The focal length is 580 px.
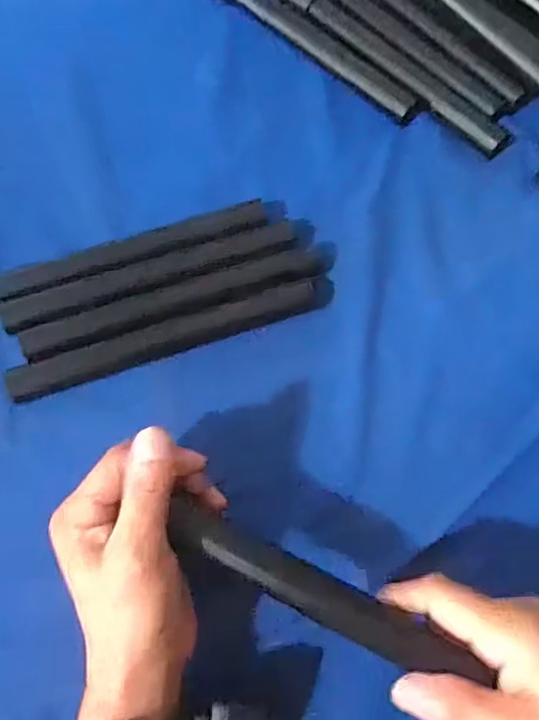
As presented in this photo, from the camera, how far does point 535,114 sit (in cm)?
51.5

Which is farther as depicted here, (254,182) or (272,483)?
(254,182)

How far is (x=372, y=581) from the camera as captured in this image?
34.9 centimetres

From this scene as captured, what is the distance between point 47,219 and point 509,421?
38.3 centimetres

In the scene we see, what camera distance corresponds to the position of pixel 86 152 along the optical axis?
491 mm

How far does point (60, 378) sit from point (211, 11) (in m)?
0.38

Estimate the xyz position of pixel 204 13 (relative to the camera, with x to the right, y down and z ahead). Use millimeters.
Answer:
(-62, -328, 547)

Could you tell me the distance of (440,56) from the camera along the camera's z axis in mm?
517

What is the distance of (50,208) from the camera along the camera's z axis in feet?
1.53

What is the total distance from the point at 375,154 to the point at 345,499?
287 mm

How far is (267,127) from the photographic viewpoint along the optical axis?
20.10 inches

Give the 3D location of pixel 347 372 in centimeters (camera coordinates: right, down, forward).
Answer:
(5.5, 0.9, 41.6)

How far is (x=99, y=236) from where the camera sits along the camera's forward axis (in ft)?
1.50

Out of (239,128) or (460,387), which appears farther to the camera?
(239,128)

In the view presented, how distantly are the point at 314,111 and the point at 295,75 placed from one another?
4.2 cm

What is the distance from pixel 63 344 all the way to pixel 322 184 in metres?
0.24

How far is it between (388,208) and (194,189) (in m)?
0.16

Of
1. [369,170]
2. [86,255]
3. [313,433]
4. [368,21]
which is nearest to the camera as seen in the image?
[313,433]

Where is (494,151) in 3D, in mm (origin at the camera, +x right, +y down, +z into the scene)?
(183, -170, 485)

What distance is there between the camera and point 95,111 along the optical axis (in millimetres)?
509

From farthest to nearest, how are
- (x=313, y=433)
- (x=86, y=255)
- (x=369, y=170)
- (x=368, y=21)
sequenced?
(x=368, y=21) > (x=369, y=170) > (x=86, y=255) > (x=313, y=433)

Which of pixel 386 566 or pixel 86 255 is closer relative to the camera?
pixel 386 566

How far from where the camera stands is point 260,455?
0.39 metres
